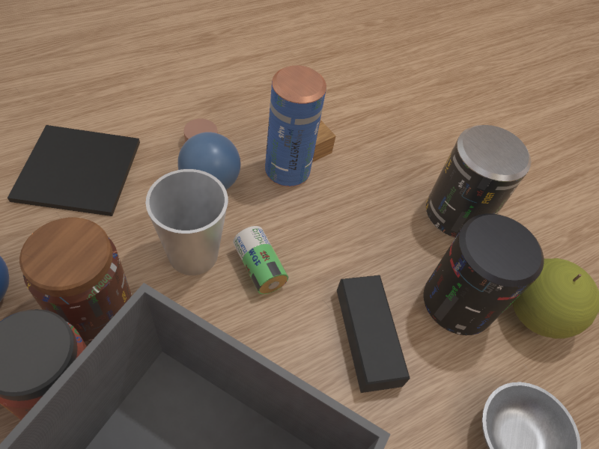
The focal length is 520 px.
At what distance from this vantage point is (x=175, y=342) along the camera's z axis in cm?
42.7

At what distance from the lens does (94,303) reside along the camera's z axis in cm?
42.0

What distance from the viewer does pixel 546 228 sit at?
1.982ft

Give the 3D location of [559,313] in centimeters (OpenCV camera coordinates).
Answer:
(23.6, 8.0, 47.4)

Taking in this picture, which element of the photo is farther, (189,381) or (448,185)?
(448,185)

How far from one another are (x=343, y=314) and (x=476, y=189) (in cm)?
17.9

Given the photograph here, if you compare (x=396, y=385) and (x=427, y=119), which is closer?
(x=396, y=385)

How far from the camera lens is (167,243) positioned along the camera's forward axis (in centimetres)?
46.7

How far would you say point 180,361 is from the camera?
1.515 feet

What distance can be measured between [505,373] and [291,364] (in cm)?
20.4

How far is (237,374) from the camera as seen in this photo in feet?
1.313

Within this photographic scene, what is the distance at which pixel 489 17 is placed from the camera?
0.839 metres

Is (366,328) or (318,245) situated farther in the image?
(318,245)

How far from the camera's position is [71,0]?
0.749 m

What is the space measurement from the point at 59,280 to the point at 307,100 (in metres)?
0.264

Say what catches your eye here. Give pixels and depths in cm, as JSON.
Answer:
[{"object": "battery", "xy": [260, 260], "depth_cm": 50.2}, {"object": "block", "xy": [371, 334], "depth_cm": 47.6}, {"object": "jar", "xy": [75, 274], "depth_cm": 39.8}, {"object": "tile", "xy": [75, 170], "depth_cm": 56.9}]

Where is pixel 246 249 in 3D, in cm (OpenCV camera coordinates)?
(-5.2, 2.5, 51.1)

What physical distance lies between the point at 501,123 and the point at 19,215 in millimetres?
594
